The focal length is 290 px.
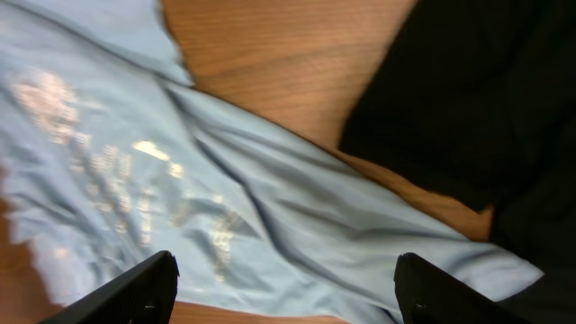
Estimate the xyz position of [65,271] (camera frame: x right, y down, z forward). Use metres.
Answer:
(-0.330, 0.166, 0.433)

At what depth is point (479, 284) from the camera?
275 millimetres

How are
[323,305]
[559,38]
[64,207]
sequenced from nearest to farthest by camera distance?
[559,38] < [323,305] < [64,207]

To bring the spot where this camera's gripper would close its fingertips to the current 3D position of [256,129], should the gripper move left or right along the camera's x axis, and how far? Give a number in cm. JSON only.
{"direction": "left", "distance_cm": 3.0}

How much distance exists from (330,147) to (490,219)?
163 mm

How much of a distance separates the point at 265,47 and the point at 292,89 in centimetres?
4.7

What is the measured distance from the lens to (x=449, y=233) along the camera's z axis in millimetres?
281

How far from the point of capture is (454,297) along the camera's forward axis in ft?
0.209

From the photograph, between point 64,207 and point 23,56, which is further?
point 64,207

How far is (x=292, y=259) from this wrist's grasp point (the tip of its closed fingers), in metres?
0.242

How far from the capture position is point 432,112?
0.256m

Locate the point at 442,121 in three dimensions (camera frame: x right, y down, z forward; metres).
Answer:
(0.138, -0.035, 0.256)

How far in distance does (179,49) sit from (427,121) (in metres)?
0.250

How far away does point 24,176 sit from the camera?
0.399 m

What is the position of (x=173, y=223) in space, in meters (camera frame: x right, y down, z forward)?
(-0.139, 0.078, 0.361)

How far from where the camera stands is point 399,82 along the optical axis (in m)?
0.256

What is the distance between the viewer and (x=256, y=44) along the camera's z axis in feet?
0.911

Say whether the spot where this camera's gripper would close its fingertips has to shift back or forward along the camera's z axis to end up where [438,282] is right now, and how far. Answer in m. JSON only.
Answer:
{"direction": "back", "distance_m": 0.024}

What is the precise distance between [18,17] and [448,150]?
18.96 inches

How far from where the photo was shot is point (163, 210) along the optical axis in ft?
1.178

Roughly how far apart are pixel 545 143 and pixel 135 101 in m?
0.398

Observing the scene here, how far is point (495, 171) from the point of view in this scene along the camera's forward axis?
0.256 m

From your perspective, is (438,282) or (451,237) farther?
(451,237)

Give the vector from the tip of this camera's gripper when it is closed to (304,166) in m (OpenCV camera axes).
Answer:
(0.020, -0.030, 0.204)

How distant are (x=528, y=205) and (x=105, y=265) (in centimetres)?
49.9

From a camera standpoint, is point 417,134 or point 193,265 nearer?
point 417,134

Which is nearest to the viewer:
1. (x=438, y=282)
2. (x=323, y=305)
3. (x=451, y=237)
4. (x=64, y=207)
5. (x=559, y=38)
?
(x=438, y=282)
